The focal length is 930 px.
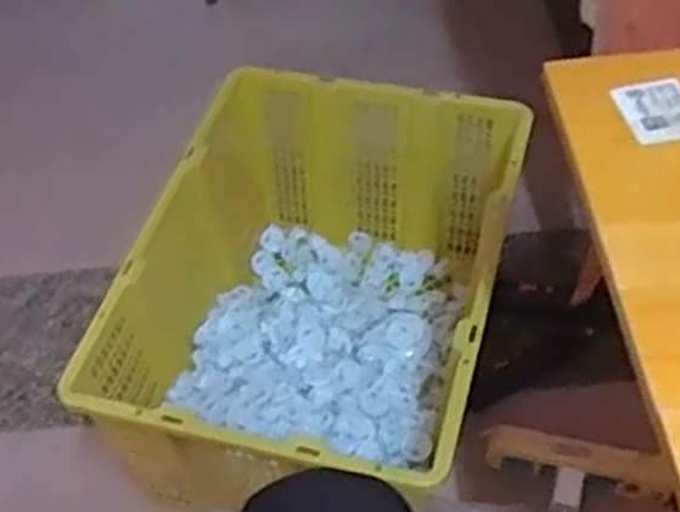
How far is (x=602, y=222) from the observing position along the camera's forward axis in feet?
1.913

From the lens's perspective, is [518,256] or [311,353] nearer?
[311,353]

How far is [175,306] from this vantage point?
1.006m

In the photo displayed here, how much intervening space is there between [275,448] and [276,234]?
1.638 feet

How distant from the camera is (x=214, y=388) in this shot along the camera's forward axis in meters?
1.007

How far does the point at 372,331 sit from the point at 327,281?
0.121m

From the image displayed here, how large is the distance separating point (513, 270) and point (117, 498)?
1.782ft

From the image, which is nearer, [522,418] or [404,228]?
[522,418]

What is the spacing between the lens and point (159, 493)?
39.51 inches

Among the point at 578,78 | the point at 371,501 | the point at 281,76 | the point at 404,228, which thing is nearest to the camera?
the point at 371,501

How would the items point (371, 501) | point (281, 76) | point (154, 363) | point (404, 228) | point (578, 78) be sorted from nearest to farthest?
point (371, 501) < point (578, 78) < point (154, 363) < point (281, 76) < point (404, 228)

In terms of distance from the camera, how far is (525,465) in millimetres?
1002

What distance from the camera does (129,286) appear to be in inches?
35.57

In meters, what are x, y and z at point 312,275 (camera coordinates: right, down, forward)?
(-0.035, 0.024, 1.178)

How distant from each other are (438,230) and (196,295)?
324 millimetres

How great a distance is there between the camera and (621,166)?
2.005 ft

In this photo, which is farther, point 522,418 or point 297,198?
point 297,198

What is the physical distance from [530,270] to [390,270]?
0.580 ft

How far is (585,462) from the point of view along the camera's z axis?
0.946 m

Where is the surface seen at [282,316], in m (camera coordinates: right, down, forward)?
(-0.067, 0.070, 1.080)

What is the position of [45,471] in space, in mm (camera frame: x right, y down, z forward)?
(-335, 245, 1048)

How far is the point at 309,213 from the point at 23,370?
41.3 centimetres

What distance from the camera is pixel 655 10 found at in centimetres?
84.2
